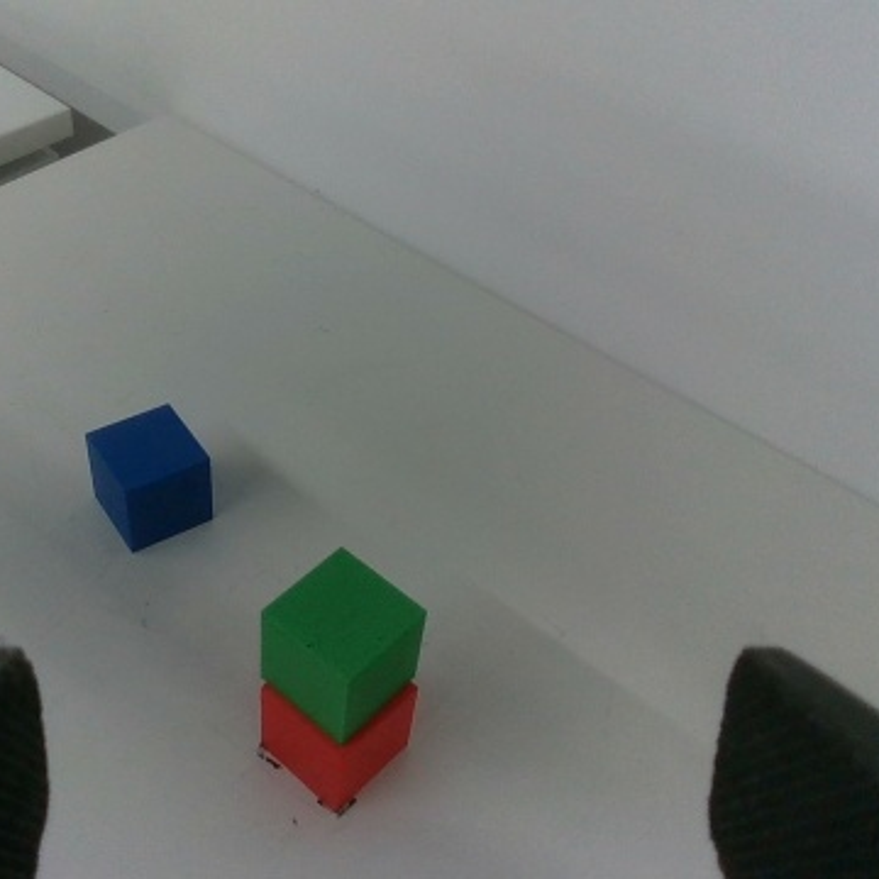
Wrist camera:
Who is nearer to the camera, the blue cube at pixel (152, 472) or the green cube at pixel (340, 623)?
Going with the green cube.
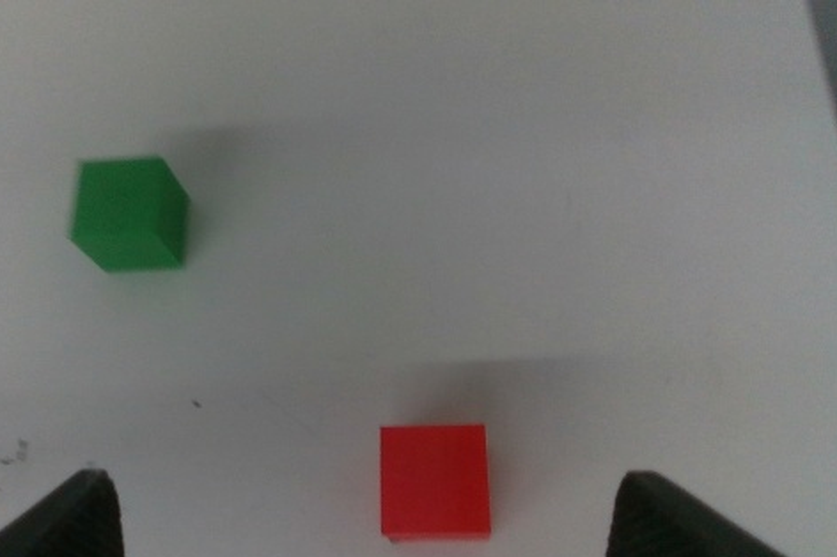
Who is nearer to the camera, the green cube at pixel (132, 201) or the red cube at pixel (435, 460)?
Going with the red cube.
